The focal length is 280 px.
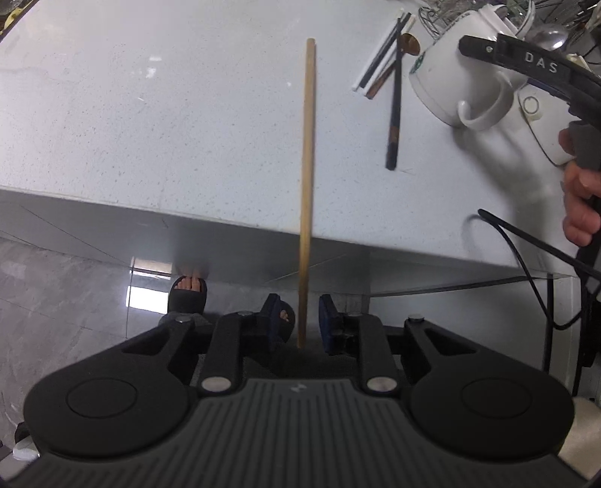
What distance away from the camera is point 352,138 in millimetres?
200

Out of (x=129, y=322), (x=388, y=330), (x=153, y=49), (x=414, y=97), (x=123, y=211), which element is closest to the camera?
(x=388, y=330)

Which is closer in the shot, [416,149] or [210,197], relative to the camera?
[210,197]

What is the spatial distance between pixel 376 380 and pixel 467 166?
10.16 inches

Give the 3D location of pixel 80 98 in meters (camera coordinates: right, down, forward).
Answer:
(-0.162, -0.102, 0.141)

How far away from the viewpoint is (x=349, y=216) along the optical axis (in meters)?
0.18

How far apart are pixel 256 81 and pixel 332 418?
8.29 inches

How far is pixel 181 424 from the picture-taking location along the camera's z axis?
1.75 inches

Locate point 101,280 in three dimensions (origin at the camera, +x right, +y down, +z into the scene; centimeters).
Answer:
(-71.5, 16.0, 82.9)

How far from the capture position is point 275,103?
0.19m

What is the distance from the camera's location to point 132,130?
0.495 ft

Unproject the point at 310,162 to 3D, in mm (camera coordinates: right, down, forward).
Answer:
(8, -50, 184)

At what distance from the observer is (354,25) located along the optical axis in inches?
9.66

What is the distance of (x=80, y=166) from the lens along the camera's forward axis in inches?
5.32

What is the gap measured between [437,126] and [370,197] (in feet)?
0.42

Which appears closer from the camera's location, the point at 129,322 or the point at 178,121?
the point at 178,121

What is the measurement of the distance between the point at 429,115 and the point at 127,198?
26.8 cm

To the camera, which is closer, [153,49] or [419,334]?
[419,334]

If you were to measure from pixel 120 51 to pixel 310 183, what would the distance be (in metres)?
0.20

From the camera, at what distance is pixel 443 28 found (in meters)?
0.33

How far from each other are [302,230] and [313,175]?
39 millimetres

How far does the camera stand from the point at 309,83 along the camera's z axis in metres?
0.20

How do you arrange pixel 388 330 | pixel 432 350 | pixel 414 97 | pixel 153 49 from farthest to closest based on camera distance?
pixel 414 97 → pixel 153 49 → pixel 388 330 → pixel 432 350
